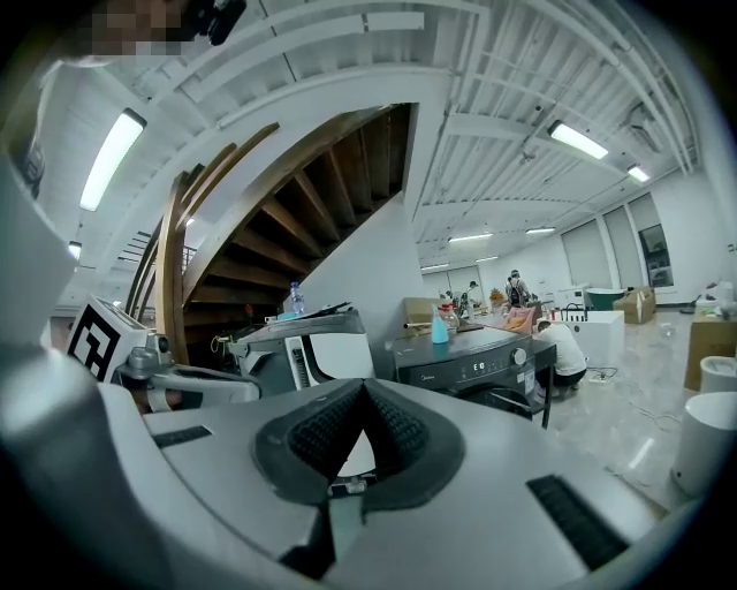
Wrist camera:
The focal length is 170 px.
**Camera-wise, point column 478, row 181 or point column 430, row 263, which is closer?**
point column 478, row 181

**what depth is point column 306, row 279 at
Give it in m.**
2.06 m

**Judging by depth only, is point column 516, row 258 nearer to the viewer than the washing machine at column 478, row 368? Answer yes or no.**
no

